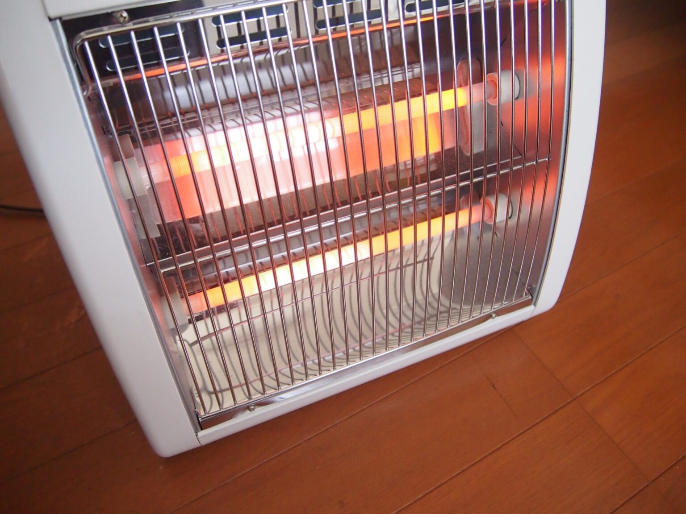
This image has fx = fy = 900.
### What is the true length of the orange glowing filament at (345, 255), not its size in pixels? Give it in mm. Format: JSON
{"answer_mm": 215}

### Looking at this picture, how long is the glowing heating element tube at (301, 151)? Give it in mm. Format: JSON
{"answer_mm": 225}

